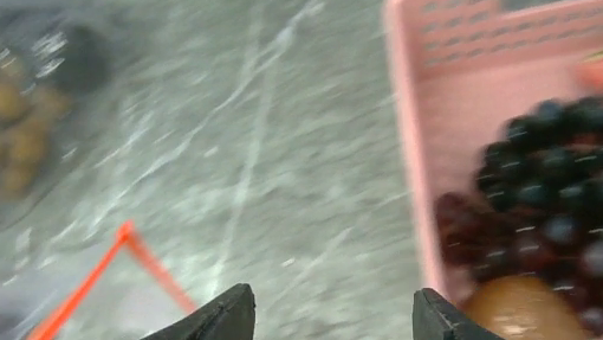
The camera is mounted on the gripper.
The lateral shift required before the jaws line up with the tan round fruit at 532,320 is 8.6 cm right.
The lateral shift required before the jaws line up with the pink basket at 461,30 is 6.9 cm right.
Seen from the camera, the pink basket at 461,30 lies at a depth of 28.2 cm.
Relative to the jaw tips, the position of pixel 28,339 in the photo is lower.
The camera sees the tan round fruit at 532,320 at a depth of 21.4 cm.
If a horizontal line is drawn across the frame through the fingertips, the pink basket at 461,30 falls above it.
